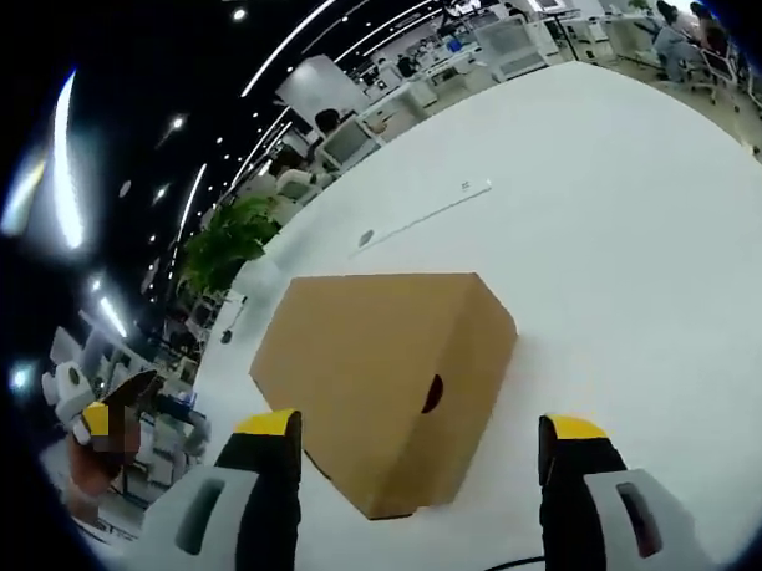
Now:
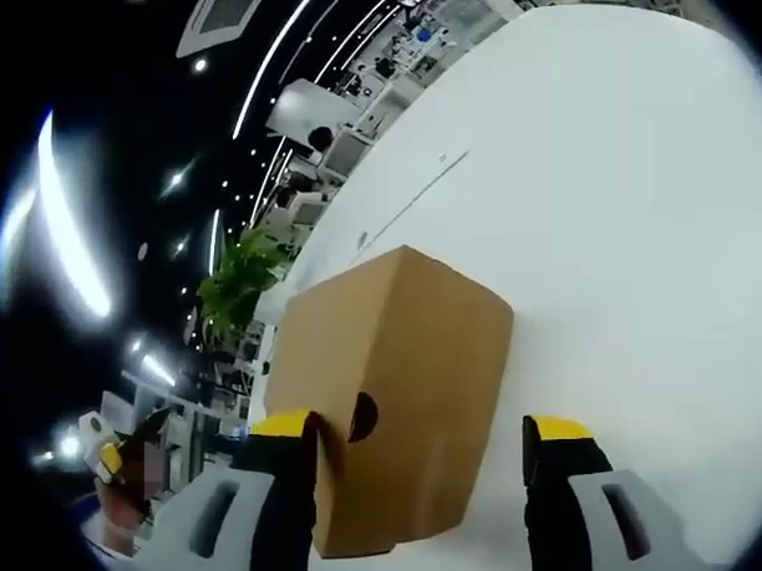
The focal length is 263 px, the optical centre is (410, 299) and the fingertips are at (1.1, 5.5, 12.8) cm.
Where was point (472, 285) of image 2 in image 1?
[501, 308]
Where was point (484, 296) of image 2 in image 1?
[505, 317]
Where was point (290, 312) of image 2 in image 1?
[295, 294]
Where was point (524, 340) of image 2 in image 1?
[525, 350]
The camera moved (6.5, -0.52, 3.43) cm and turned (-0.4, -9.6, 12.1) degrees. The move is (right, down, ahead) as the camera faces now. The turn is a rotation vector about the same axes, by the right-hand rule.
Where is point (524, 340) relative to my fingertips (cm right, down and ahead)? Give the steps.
Same point in image 1: (525, 350)
Lens distortion: too large to triangulate
Depth by eye ≈ 14.9 cm
Right of the camera ≈ 7.0 cm
Down from the camera ≈ 2.5 cm
From the fingertips = (right, down, depth) - fingertips = (7.0, 2.5, 14.9) - (1.1, 5.5, 12.8) = (5.9, -3.0, 2.1) cm
Is that point where the fingertips would close? no
